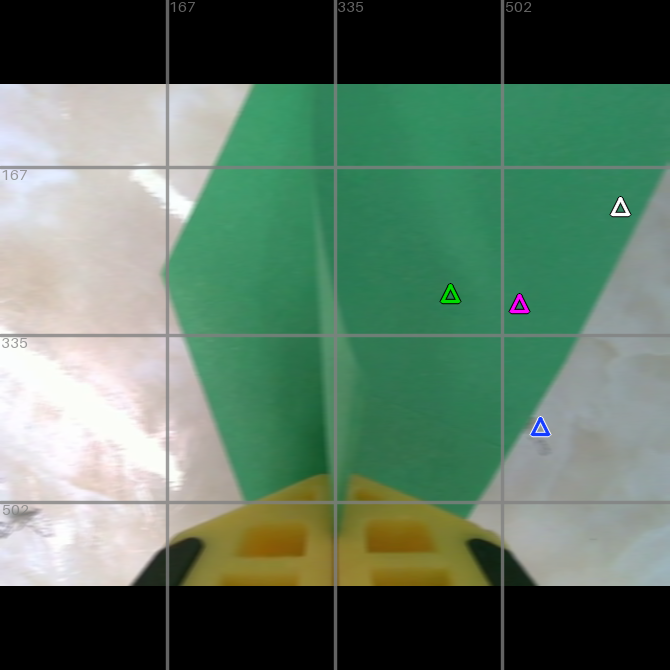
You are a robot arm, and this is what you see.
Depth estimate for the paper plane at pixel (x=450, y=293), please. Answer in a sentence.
From the viewpoint of this photo, the paper plane at pixel (x=450, y=293) is 0.101 m away.
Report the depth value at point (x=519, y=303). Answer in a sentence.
The range from the camera to point (x=519, y=303) is 0.103 m.
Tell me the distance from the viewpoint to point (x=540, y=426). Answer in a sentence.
The distance between the camera and point (x=540, y=426) comes out to 0.112 m.
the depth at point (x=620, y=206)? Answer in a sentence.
Point (x=620, y=206) is at a depth of 0.103 m.
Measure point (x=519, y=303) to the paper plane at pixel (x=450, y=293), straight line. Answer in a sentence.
The distance of point (x=519, y=303) from the paper plane at pixel (x=450, y=293) is about 0.018 m.
